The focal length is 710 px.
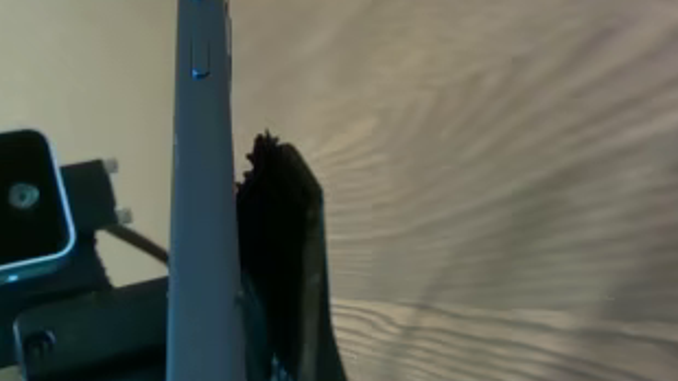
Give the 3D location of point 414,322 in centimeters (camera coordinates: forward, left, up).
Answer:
(40.6, -4.0, -7.4)

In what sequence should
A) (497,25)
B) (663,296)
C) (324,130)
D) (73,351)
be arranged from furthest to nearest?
(324,130)
(497,25)
(663,296)
(73,351)

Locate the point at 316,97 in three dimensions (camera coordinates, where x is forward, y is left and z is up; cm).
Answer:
(56.7, 2.0, 7.3)

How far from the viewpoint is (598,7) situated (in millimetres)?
319

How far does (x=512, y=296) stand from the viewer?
0.340 metres

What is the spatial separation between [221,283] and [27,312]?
11.8 cm

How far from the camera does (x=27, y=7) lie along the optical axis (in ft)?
2.871

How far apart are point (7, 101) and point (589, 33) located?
0.755 metres

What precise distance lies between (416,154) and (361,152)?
0.068 m

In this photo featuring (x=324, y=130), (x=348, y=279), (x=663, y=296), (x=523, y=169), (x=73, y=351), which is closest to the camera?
(x=73, y=351)

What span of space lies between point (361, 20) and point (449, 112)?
142 mm

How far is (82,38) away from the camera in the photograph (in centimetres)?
90.0

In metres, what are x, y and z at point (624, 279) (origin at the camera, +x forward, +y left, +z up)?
(0.288, -0.106, -0.034)

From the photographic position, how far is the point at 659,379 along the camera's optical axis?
269mm

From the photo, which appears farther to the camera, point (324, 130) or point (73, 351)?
point (324, 130)

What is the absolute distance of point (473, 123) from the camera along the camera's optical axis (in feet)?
1.255

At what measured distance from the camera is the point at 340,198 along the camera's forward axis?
506mm

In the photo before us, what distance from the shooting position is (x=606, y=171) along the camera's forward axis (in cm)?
30.2

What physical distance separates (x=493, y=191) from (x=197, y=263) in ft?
0.963

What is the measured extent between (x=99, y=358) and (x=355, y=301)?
0.304 m

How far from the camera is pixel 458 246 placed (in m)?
0.381

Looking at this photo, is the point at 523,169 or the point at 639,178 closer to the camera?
the point at 639,178

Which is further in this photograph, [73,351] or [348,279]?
[348,279]
